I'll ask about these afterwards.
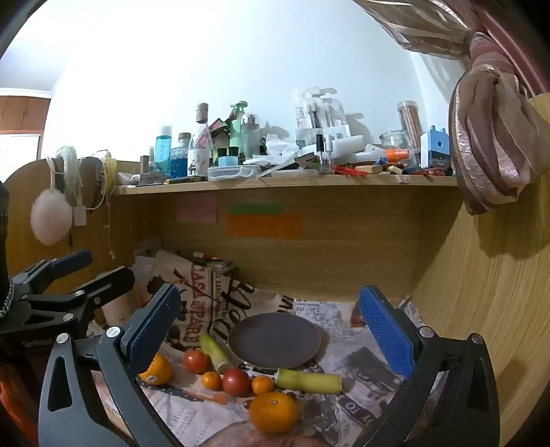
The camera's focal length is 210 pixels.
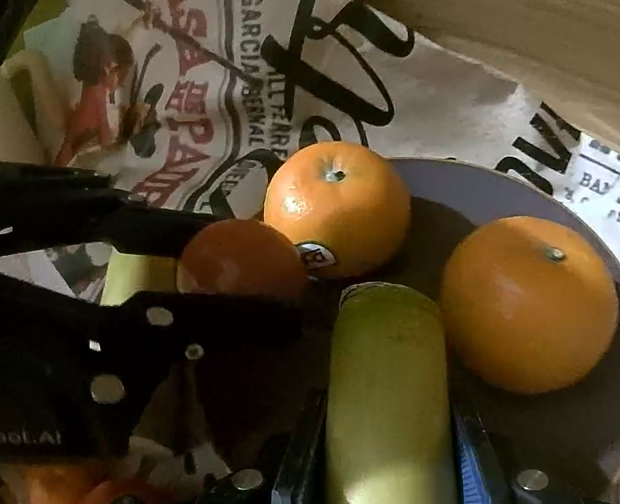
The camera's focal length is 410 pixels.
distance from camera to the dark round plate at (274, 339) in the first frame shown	42 cm
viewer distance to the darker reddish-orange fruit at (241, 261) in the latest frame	13 cm
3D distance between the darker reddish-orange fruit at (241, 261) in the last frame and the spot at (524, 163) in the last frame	18 cm
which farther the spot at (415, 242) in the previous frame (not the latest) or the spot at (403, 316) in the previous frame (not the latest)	The spot at (415, 242) in the previous frame (not the latest)
